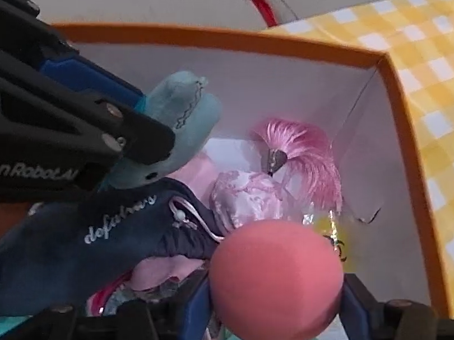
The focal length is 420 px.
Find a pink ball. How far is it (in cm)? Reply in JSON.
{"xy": [276, 275], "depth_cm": 13.0}
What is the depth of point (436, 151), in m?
0.379
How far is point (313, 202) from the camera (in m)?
0.316
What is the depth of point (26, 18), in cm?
12.7
